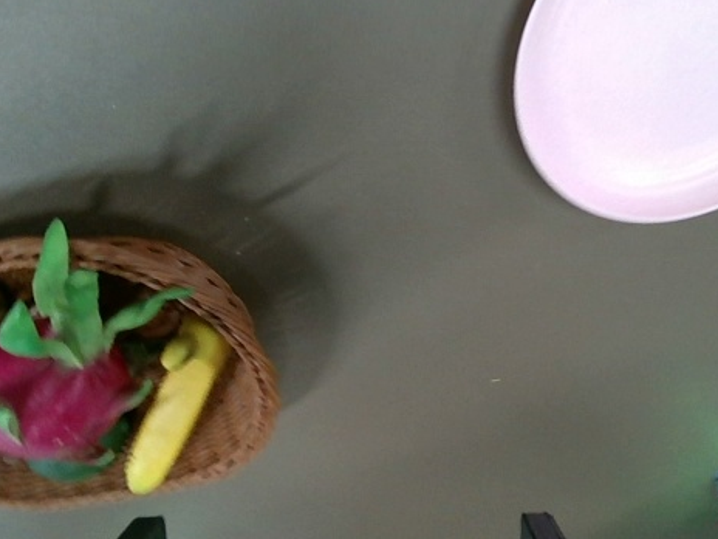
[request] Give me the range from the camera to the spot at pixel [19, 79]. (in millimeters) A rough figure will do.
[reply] 365
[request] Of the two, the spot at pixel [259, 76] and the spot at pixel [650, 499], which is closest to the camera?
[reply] spot at pixel [259, 76]
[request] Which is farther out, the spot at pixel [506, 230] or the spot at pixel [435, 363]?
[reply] spot at pixel [435, 363]
